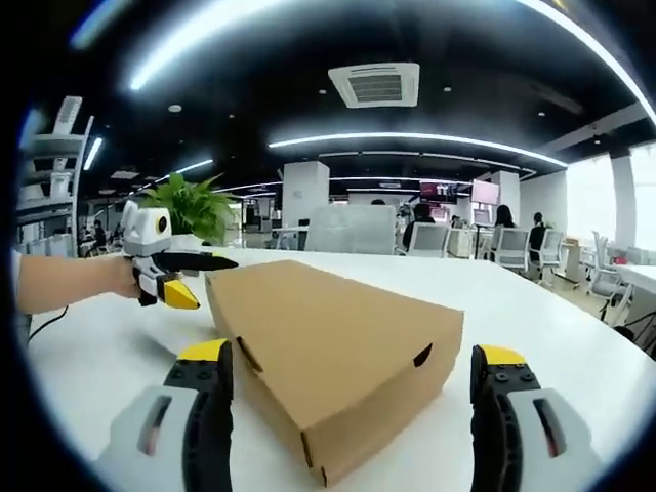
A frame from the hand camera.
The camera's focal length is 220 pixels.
The camera is separated from the spot at pixel (304,344) by 11.7 cm.
The spot at pixel (361,212) appears at a camera distance of 109.4 cm.
The spot at pixel (237,250) appears at a camera distance of 103.3 cm.
The spot at pixel (308,115) lies at roughly 283.0 cm from the camera.
Measured from the camera, the spot at pixel (445,388) is 17.3 cm away.
From the viewpoint of this photo, the spot at pixel (290,278) is 26.1 cm away.
The camera sees the spot at pixel (296,207) at a depth of 462.1 cm.
Straight-line distance, the spot at pixel (296,207) to the spot at pixel (308,115): 218.2 cm.
